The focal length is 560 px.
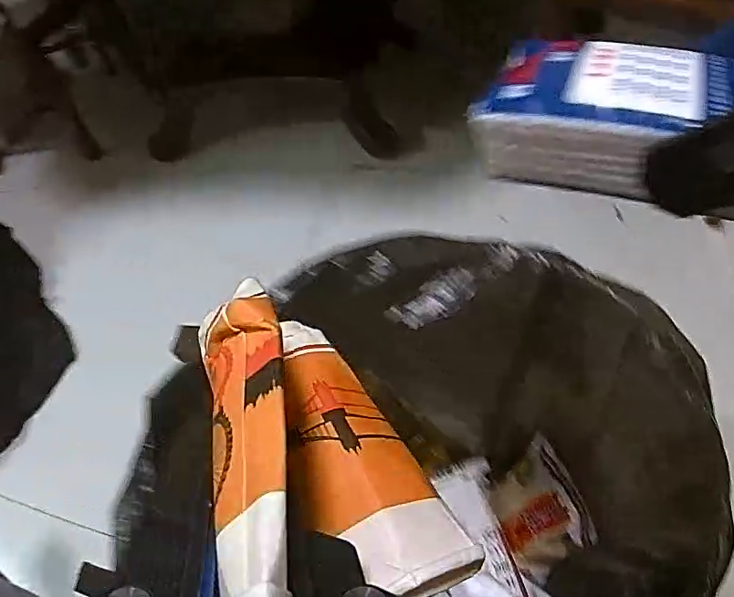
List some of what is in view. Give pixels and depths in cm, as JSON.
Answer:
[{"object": "crushed orange-and-white paper cup", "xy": [312, 448], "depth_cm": 12.6}]

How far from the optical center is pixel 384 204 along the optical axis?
100.6cm

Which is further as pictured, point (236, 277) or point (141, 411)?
point (236, 277)

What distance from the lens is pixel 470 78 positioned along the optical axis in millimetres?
1245

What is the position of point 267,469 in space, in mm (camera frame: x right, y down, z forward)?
(-16, 29, 92)

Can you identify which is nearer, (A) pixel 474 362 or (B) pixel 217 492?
(B) pixel 217 492

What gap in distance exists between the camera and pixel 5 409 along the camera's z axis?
0.791 metres

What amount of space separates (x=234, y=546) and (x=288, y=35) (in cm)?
117.1

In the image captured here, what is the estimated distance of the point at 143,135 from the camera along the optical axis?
1300 millimetres

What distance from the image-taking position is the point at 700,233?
88.2 cm

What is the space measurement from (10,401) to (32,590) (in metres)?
0.338

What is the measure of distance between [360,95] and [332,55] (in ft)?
0.311

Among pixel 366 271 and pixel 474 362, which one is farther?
pixel 474 362

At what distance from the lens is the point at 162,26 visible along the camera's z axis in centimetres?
133.4

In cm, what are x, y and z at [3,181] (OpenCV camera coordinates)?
(-100.6, -36.0, 132.9)

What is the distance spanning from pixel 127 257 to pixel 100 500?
501 mm

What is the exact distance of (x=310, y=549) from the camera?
0.089 metres

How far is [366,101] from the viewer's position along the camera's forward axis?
1058 millimetres
